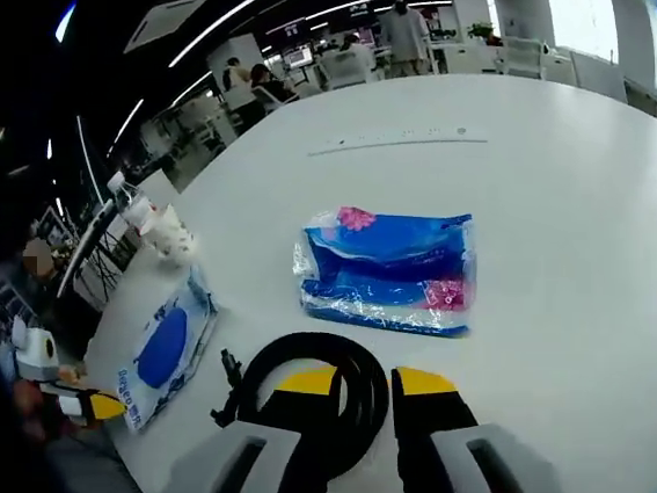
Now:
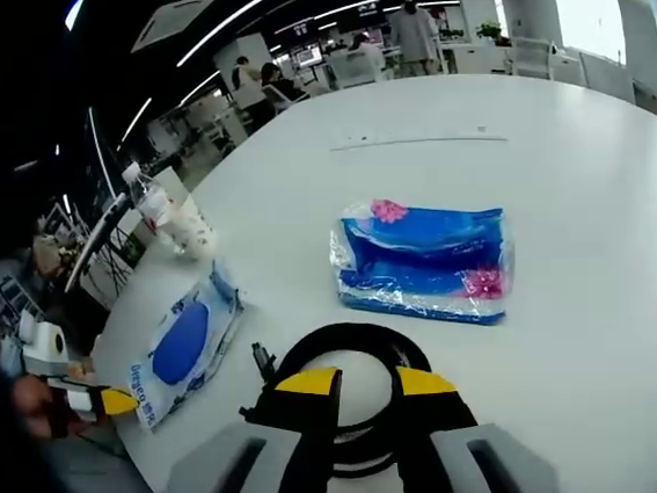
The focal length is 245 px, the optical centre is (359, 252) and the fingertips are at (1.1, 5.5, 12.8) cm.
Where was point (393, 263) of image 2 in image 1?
[355, 273]
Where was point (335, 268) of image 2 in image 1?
[298, 278]
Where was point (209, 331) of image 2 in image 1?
[187, 334]
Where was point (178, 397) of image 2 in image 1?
[162, 399]
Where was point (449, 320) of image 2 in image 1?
[407, 332]
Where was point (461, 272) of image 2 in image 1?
[424, 282]
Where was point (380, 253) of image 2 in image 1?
[342, 262]
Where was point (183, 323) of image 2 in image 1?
[164, 328]
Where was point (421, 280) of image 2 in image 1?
[382, 290]
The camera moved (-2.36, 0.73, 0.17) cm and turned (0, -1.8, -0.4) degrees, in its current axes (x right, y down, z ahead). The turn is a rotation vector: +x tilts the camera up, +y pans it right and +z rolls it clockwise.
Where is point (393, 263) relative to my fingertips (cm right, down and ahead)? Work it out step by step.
In image 1: (355, 273)
Lens distortion: small
With the camera's turn undone = (355, 273) rotated by (0, 1.8, 0.4) degrees = (363, 273)
Disparity in x = 363 − 393 = -30 px
Pixels from centre = 363 − 359 = 4 px
Depth = (focal length × move right − pixels from centre × move ahead) / disparity = (245 × (-2.36) − 4 × 0.17) / (-30) = (-578.2 − 0.68) / (-30) = -578.88 / (-30) = 19.3 cm
Right of the camera = (x − centre x) × depth / focal length = (393 − 359) × 19.3 / 245 = 2.7 cm
Down from the camera = (y − centre y) × depth / focal length = (263 − 252) × 19.3 / 245 = 0.9 cm
From the fingertips = (right, down, depth) − fingertips = (2.7, 0.9, 19.3) − (1.1, 5.5, 12.8) = (1.6, -4.6, 6.5) cm
If I closed now, would that point be between the fingertips? no
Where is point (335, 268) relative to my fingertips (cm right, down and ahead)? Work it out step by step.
In image 1: (298, 278)
Lens distortion: small
With the camera's turn undone = (298, 278) rotated by (0, 1.8, 0.4) degrees = (306, 277)
Disparity in x = 306 − 335 = -29 px
Pixels from centre = 306 − 359 = -53 px
Depth = (focal length × move right − pixels from centre × move ahead) / disparity = (245 × (-2.36) − (-53) × 0.17) / (-29) = (-578.2 − (-9.01)) / (-29) = -569.19 / (-29) = 19.6 cm
Right of the camera = (x − centre x) × depth / focal length = (335 − 359) × 19.6 / 245 = -1.9 cm
Down from the camera = (y − centre y) × depth / focal length = (268 − 252) × 19.6 / 245 = 1.3 cm
From the fingertips = (right, down, depth) − fingertips = (-1.9, 1.3, 19.6) − (1.1, 5.5, 12.8) = (-3.0, -4.2, 6.8) cm
If I closed now, would that point be between the fingertips? no
